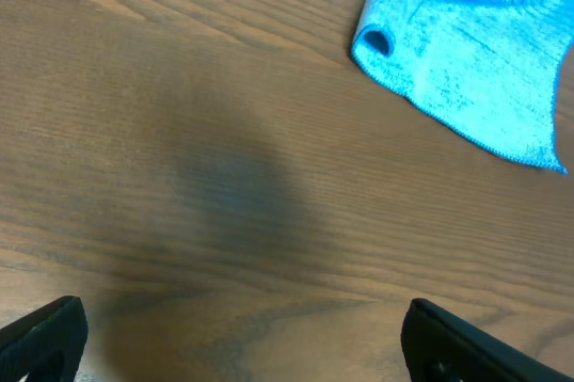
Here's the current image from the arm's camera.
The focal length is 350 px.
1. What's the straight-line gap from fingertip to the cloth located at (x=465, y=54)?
356 millimeters.
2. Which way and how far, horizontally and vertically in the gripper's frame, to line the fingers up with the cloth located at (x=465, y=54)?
214 millimeters to the right; 46 millimeters up.
